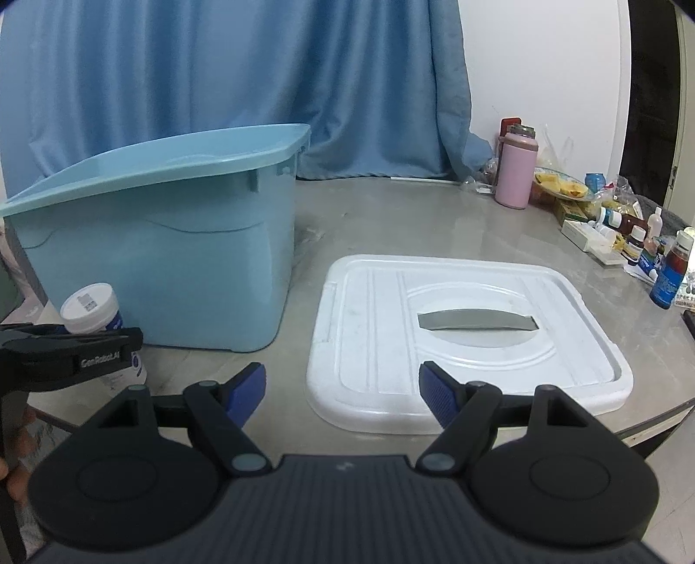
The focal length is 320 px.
Query: Calculate the distance from the pink flask at 517,174 to the white bin lid at 461,339. Reply in plain English.
Result: In the real scene, the pink flask at 517,174 and the white bin lid at 461,339 are separated by 509mm, point to point.
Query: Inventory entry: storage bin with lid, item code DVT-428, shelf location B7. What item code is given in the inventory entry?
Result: DVT-428
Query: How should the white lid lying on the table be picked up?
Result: Grip it by its rim or the handle area in the middle and lift it slowly, keeping it level.
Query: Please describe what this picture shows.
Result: A black two-fingered gripper faces a grey table holding a light blue plastic bin and a white lid, with a pink flask, bottles and other clutter at the right, a blue curtain behind, and another gripper holding a white container at the left.
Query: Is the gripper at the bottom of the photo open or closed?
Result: It is open.
